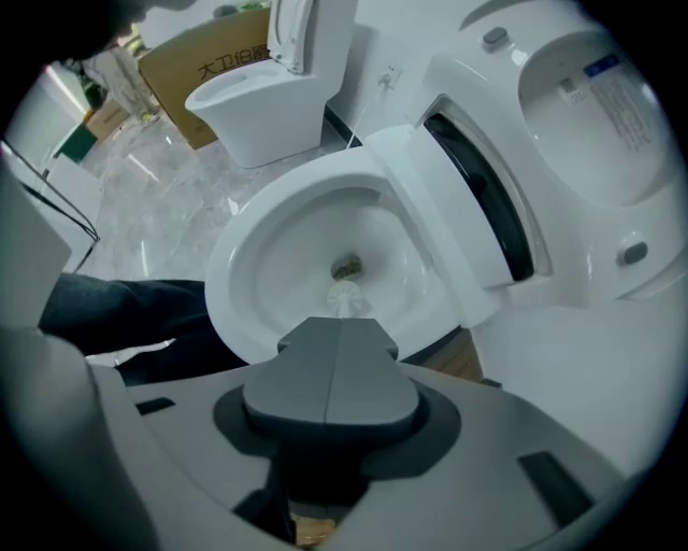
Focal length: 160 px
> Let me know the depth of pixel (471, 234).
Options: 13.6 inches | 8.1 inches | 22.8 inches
8.1 inches
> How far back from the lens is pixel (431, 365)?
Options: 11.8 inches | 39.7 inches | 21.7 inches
21.7 inches
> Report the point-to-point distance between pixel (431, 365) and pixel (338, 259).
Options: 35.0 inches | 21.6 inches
21.6 inches
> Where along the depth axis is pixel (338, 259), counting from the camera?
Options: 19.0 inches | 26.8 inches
19.0 inches
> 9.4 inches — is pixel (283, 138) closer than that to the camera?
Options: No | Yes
No
